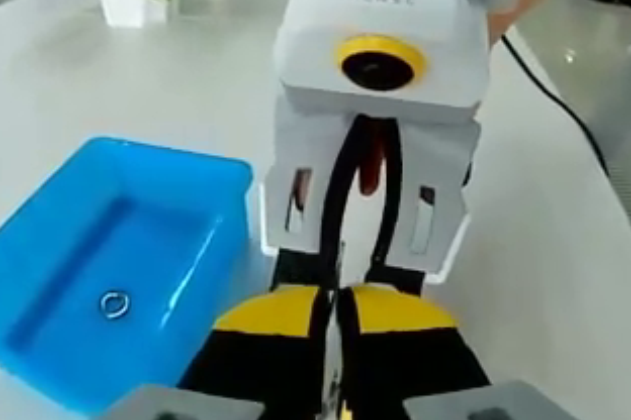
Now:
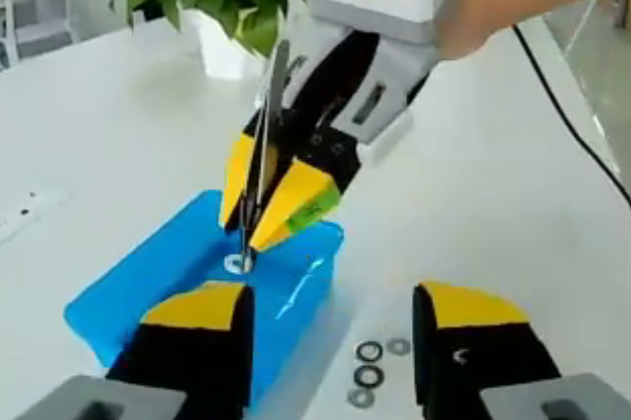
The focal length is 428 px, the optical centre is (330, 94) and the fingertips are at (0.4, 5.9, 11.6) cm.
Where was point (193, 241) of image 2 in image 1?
[86, 198]
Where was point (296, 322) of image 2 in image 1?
[208, 283]
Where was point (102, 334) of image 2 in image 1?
out of view
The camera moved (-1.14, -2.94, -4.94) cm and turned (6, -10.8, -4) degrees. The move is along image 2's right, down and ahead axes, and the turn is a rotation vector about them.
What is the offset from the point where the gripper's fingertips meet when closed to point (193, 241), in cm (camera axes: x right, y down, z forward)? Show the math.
Match in image 1: (86, 198)
Lens distortion: too large to triangulate
Depth by eye ≈ 31.2 cm
Right of the camera ≈ -10.8 cm
Down from the camera ≈ 11.6 cm
Offset = (right, down, depth) - fingertips = (-10.8, 11.6, 31.2) - (0.4, 5.9, 11.6) = (-11.2, 5.7, 19.6) cm
Would the fingertips close on that exact spot? no
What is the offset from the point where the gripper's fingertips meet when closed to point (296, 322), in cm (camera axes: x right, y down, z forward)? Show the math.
Match in image 1: (208, 283)
Lens distortion: too large to triangulate
Depth by eye ≈ 24.5 cm
Right of the camera ≈ -2.2 cm
Down from the camera ≈ 14.5 cm
Offset = (right, down, depth) - fingertips = (-2.2, 14.5, 24.5) - (0.4, 5.9, 11.6) = (-2.6, 8.6, 12.9) cm
Would the fingertips close on that exact spot? no
